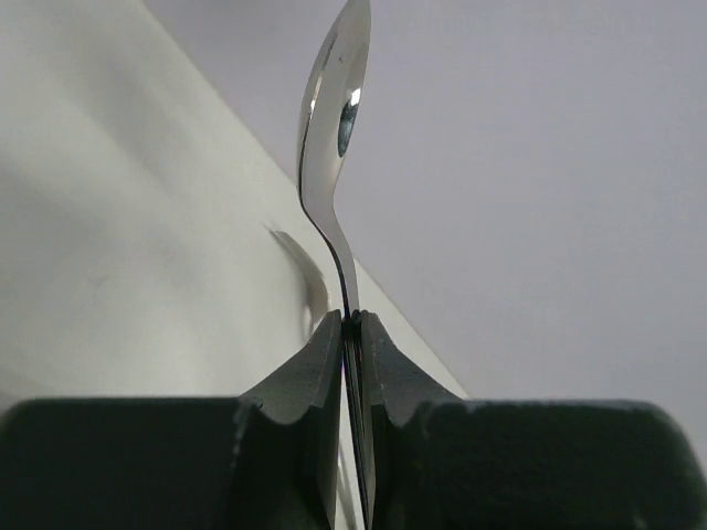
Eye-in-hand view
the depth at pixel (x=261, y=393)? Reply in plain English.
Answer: Estimated at 80 mm.
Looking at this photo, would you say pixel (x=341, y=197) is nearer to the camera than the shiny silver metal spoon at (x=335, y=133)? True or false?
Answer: False.
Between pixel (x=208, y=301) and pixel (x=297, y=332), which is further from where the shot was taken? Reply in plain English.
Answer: Pixel (x=297, y=332) is the farther one.
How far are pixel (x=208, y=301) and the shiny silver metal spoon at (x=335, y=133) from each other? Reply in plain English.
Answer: Somewhere around 126 mm.
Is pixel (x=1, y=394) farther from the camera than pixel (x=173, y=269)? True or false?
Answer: False.
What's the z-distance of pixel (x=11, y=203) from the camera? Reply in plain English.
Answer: 148 mm or so.
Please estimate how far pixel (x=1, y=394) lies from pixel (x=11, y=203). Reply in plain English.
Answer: I get 64 mm.
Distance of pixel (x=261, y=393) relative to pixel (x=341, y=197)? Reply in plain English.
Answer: They're about 205 mm apart.
